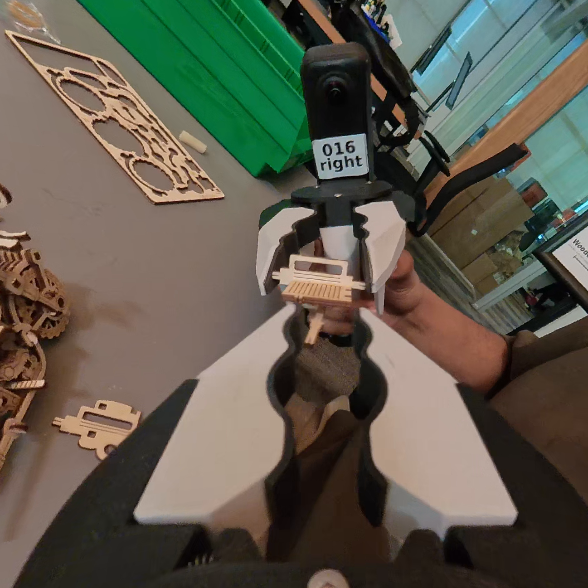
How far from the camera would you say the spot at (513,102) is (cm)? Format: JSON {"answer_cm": 509.6}
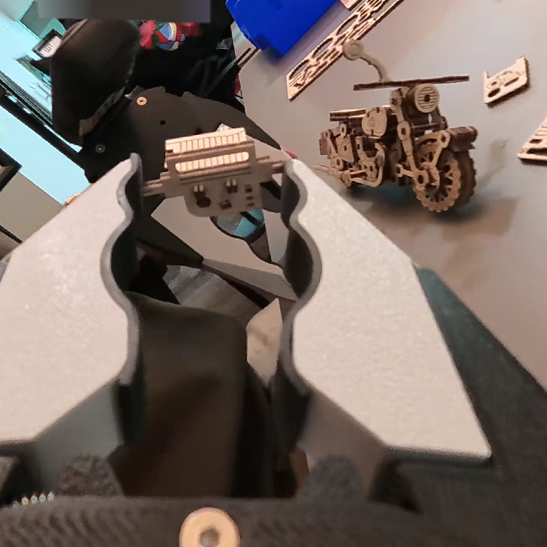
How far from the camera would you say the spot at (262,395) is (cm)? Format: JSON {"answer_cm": 32.7}
